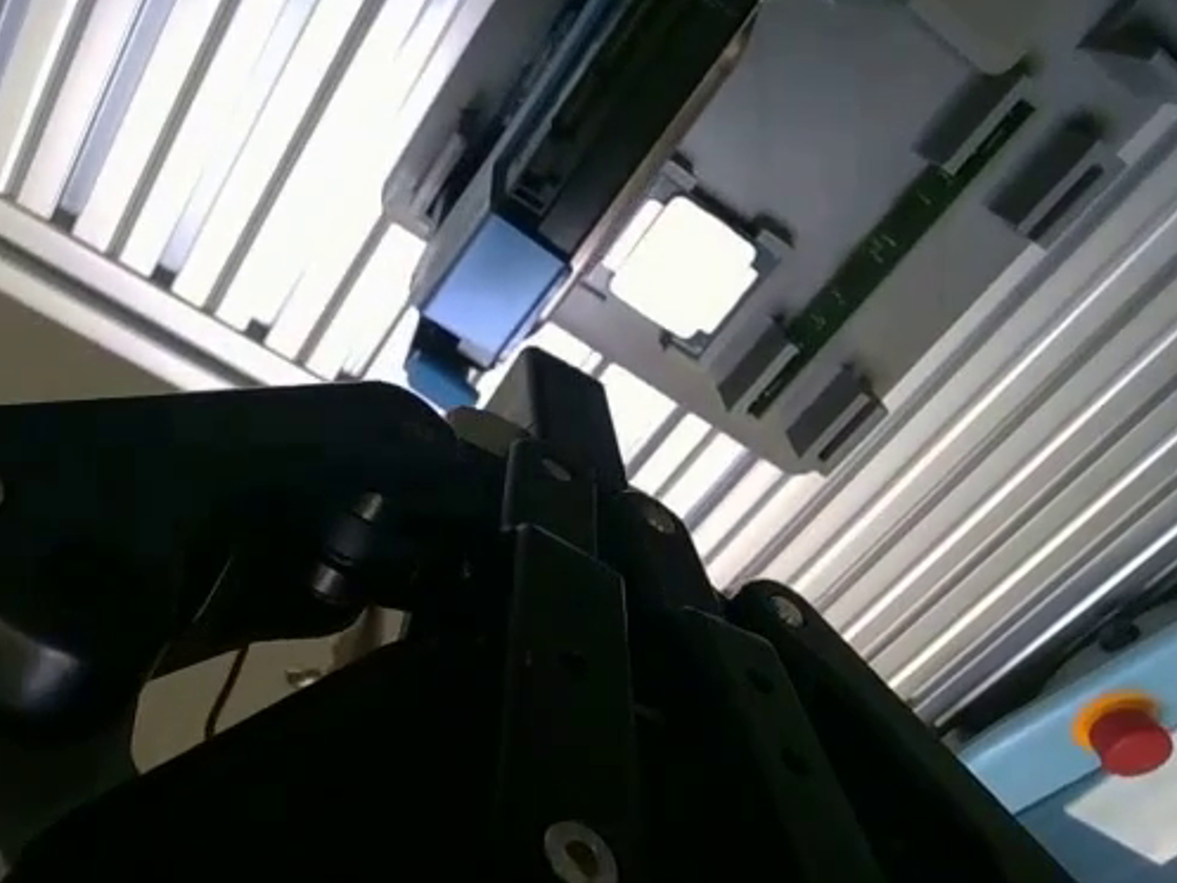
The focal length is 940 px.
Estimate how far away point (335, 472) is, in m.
0.099
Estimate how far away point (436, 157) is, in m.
0.322
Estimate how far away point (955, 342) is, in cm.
36.6
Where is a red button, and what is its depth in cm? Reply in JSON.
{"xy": [1133, 744], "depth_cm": 39.2}
